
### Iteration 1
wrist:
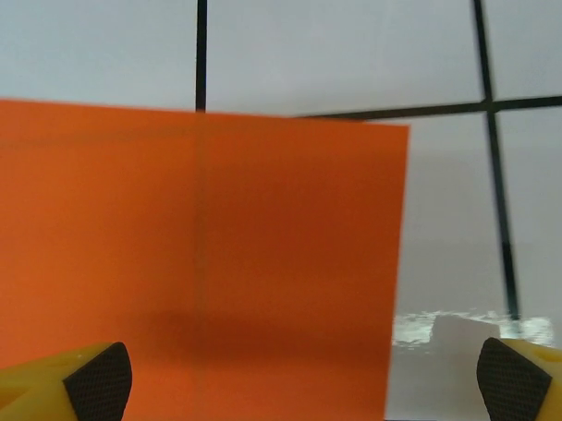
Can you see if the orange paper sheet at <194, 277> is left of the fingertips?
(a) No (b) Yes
b

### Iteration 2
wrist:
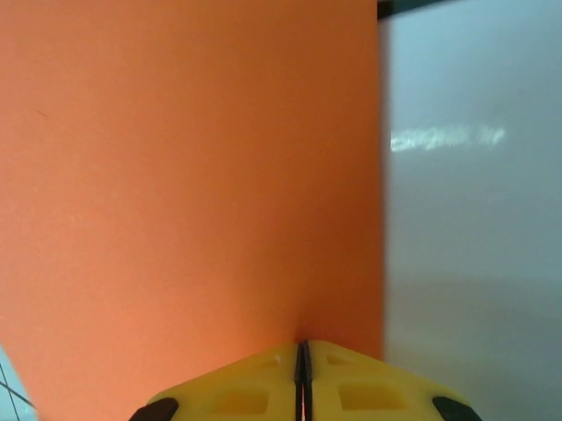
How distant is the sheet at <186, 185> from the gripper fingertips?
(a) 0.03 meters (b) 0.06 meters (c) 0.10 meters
b

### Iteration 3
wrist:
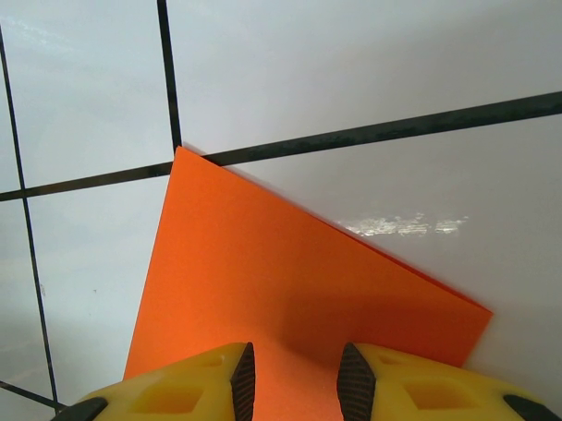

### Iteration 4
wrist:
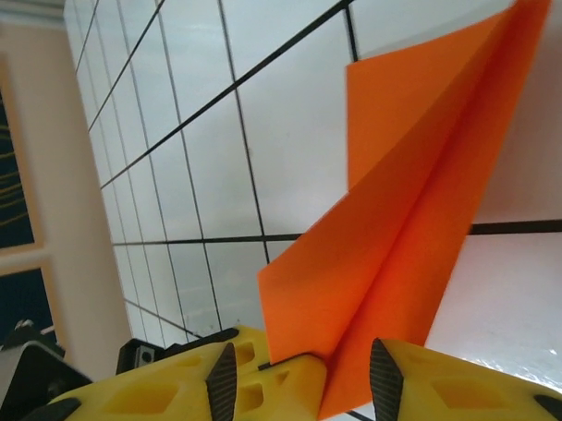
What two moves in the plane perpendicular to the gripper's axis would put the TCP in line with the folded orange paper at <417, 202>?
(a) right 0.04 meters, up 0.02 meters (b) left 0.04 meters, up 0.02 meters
a
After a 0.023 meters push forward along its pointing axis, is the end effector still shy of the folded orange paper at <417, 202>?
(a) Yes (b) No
a

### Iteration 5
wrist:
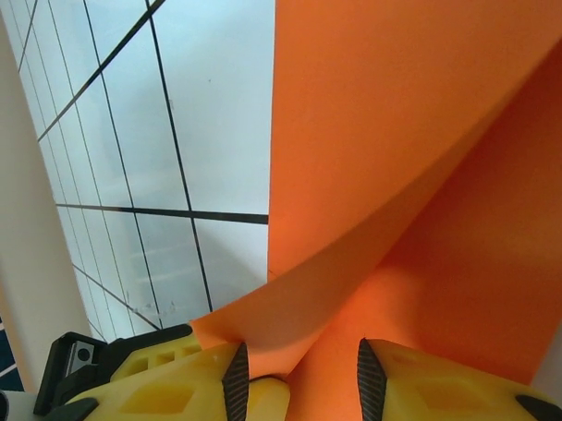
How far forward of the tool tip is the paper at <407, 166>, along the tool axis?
0.02 meters.
